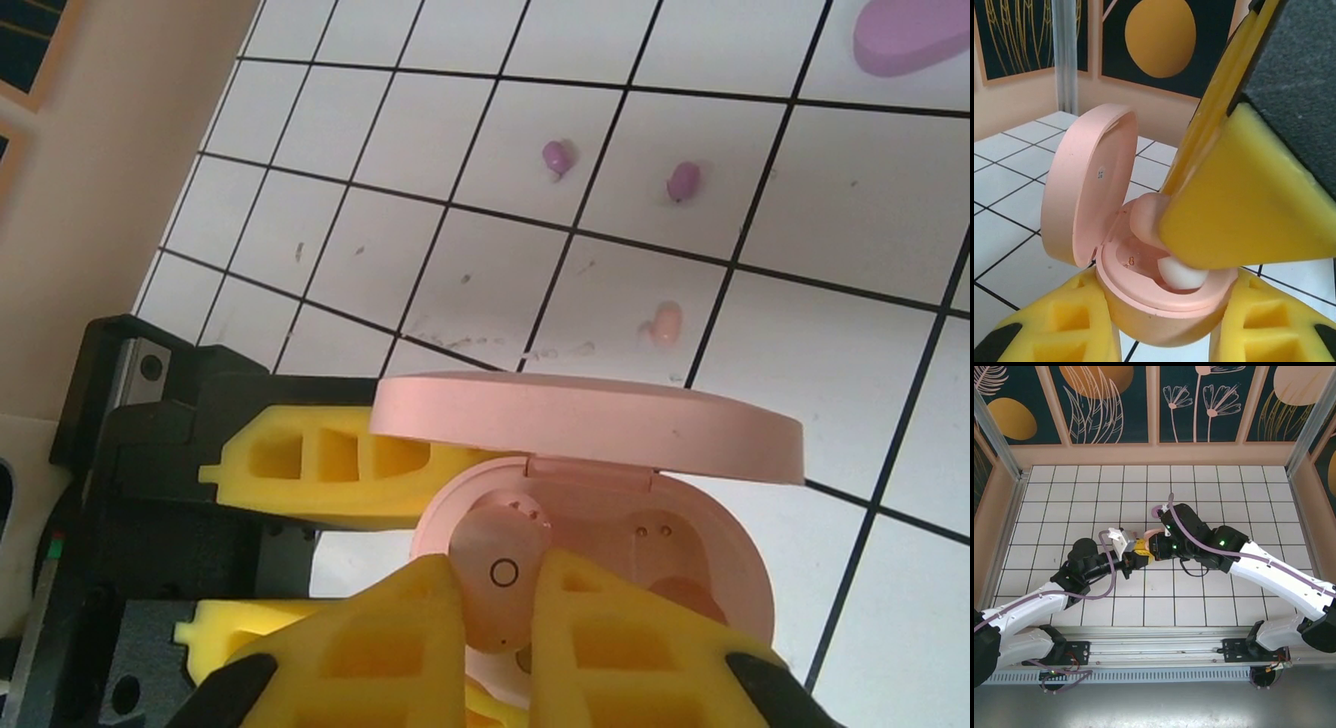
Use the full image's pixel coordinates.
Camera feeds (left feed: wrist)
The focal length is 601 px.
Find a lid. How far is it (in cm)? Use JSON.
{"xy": [593, 429], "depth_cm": 6.6}
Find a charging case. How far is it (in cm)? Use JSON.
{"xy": [673, 552], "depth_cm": 9.8}
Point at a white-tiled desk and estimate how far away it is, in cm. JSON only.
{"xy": [379, 136], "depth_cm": 47.3}
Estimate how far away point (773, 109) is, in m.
0.34
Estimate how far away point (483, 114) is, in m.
0.43
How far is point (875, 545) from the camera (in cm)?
27.7
